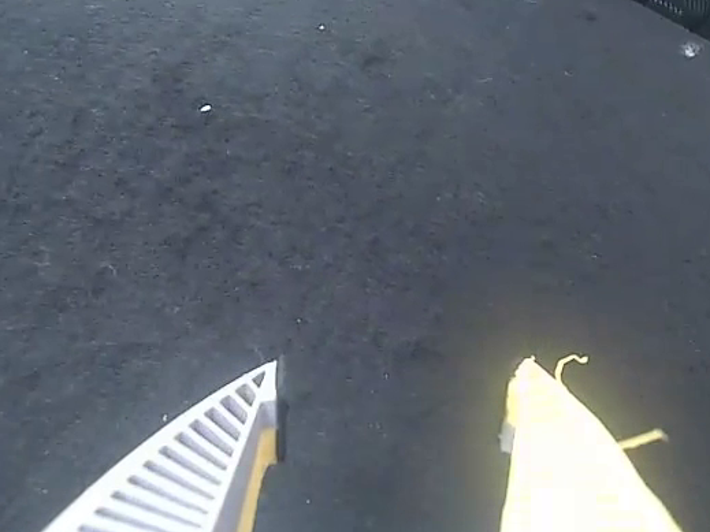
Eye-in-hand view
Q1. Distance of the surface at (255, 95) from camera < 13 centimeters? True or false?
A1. False

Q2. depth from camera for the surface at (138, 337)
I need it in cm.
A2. 19.0 centimeters, roughly.

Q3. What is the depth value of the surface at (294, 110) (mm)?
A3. The camera is 254 millimeters from the surface at (294, 110).

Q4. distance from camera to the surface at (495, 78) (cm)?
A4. About 29.8 centimeters.

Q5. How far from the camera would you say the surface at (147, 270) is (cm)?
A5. Depth: 20.2 centimeters.

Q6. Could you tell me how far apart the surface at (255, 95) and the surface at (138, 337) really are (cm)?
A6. My estimate is 11.5 centimeters.

